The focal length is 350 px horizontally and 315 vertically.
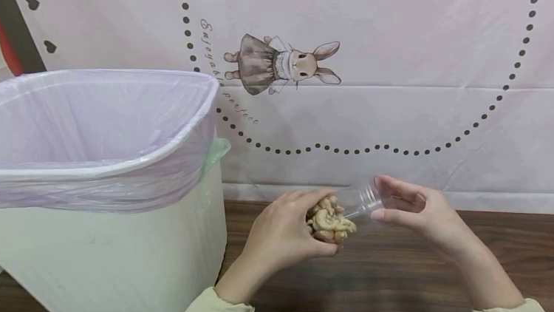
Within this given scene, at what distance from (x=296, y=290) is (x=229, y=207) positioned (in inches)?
8.63

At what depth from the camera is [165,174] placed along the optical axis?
30.5cm

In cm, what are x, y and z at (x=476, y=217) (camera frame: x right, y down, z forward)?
(34.8, 12.0, 57.7)

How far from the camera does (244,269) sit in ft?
1.14

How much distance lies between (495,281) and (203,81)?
0.39 meters

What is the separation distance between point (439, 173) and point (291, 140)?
0.26 metres

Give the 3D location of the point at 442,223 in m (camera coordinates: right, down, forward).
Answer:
(0.162, 0.073, 0.326)

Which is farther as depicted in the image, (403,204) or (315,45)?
(315,45)

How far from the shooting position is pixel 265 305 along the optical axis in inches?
18.23

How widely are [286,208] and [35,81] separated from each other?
0.35 m

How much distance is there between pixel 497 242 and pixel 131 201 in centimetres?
53.5

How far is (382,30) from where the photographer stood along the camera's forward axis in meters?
0.49

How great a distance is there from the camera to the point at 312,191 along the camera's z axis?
41.0cm

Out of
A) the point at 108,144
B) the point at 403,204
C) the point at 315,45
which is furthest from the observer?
the point at 315,45

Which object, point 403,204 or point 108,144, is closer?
point 403,204

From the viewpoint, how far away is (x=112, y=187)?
0.929 feet

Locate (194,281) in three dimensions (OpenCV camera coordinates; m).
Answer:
(-0.094, 0.162, 0.415)

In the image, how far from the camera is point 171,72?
446mm

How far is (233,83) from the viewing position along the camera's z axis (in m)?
0.55

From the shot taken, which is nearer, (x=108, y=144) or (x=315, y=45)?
(x=108, y=144)

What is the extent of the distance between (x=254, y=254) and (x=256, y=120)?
0.28 m

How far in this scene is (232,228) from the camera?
0.59 m

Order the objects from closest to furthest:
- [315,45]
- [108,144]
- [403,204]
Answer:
[403,204], [108,144], [315,45]
